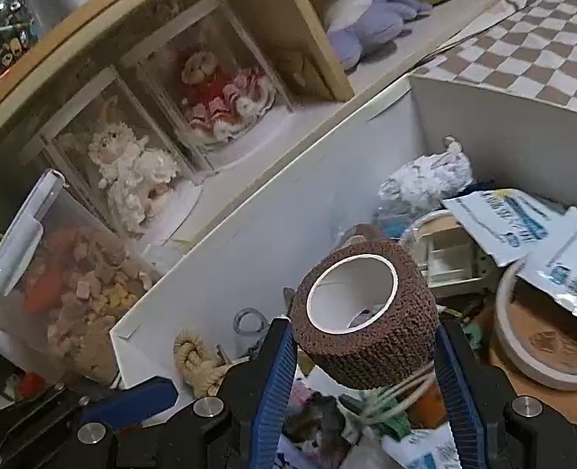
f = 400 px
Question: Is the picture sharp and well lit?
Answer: It is reasonably clear but a little soft and grainy, with fairly dim, muted lighting.

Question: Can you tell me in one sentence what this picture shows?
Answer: A dark gripper holds a brown, textured ring-shaped object over a white bin full of assorted small items, with stuffed toys in clear cases beside it.

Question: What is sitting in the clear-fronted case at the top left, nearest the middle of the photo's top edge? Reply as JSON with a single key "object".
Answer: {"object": "stuffed toy in red and white clothing"}

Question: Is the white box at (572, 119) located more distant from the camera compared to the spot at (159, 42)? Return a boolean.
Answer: false

